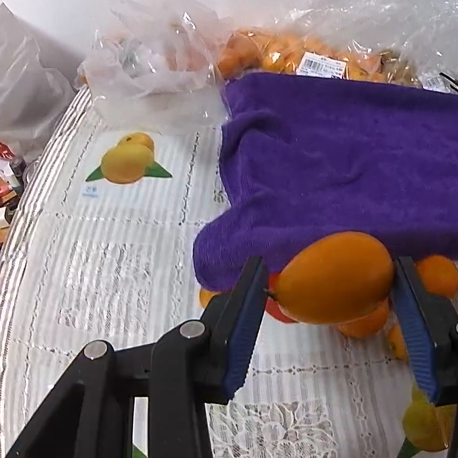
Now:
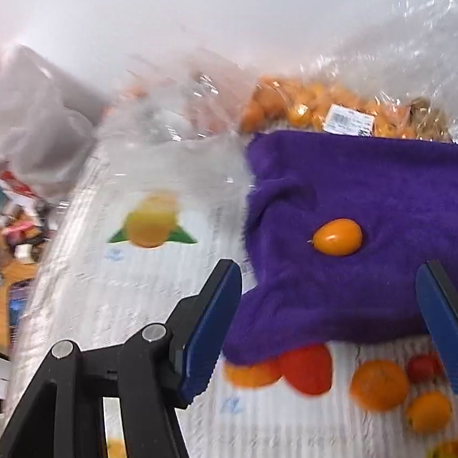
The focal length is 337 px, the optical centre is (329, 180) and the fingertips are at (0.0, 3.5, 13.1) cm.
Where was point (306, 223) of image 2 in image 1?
[281, 153]
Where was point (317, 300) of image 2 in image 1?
[292, 221]
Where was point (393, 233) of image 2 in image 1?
[366, 166]
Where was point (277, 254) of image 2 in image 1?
[253, 176]
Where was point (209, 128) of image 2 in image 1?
[186, 69]
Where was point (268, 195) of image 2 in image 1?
[243, 126]
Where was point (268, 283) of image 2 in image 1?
[244, 201]
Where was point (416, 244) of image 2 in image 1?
[389, 176]
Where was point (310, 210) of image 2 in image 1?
[284, 142]
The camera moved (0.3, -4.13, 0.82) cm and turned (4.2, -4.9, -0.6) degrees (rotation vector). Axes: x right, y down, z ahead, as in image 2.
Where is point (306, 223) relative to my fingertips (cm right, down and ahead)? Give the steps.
Same point in image 1: (281, 153)
Lens distortion: small
Corrected for the turn = (281, 153) rotated by (-4.2, 4.9, 0.6) degrees = (310, 178)
Parallax in y = 178 - 223 = -45 px
Pixels from centre = 178 - 180 = -2 px
Depth = (focal length × move down - pixels from centre × move ahead) / parallax = (337 × (-4.13) - (-2) × 0.82) / (-45) = (-1391.81 - (-1.64)) / (-45) = -1390.17 / (-45) = 30.9 cm
Right of the camera = (x - centre x) × depth / focal length = (306 - 329) × 30.9 / 337 = -2.1 cm
Down from the camera = (y - centre y) × depth / focal length = (223 - 180) × 30.9 / 337 = 3.9 cm
Offset = (right, down, depth) - fingertips = (-2.1, 3.9, 30.9) - (0.0, 3.5, 13.1) = (-2.1, 0.4, 17.8) cm
Would closing now pinch that exact spot? no
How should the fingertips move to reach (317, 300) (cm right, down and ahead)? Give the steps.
Same point in image 1: (292, 221)
Lens distortion: too large to triangulate
Depth ≈ 24.4 cm
Right of the camera ≈ -0.9 cm
Down from the camera ≈ 9.1 cm
Offset = (right, down, depth) - fingertips = (-0.9, 9.1, 24.4) - (0.0, 3.5, 13.1) = (-0.9, 5.6, 11.3) cm
Would closing now pinch that exact spot? no
